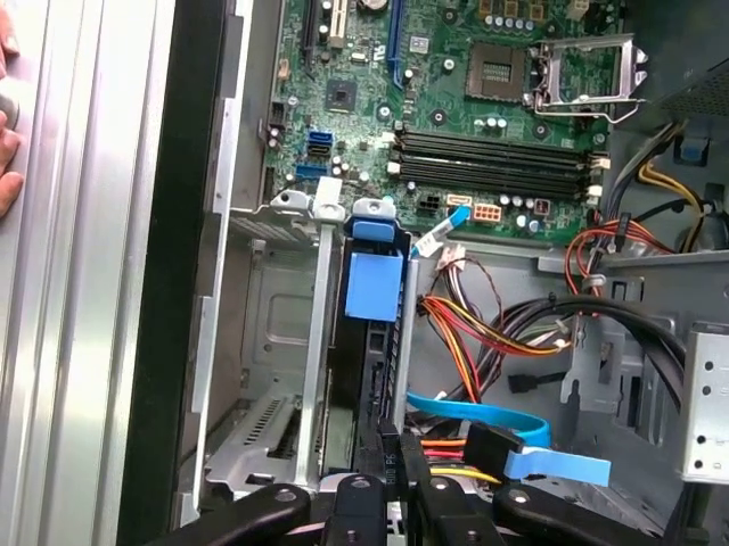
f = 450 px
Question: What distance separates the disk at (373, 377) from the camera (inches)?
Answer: 7.3

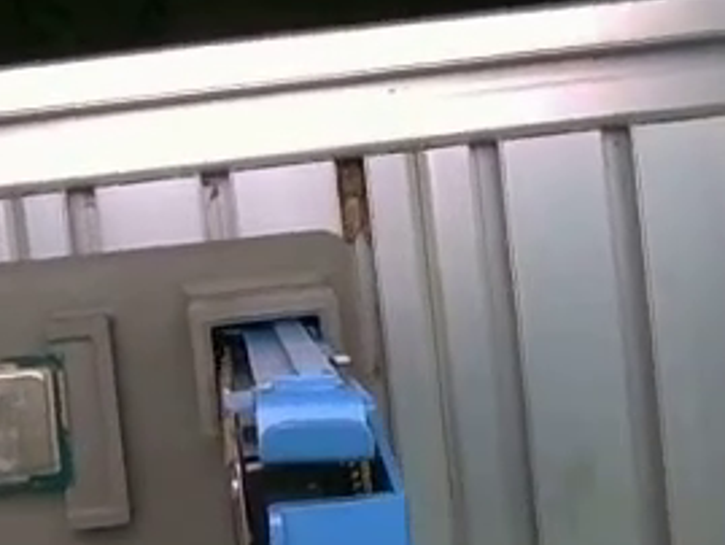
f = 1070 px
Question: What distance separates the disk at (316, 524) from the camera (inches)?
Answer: 6.3

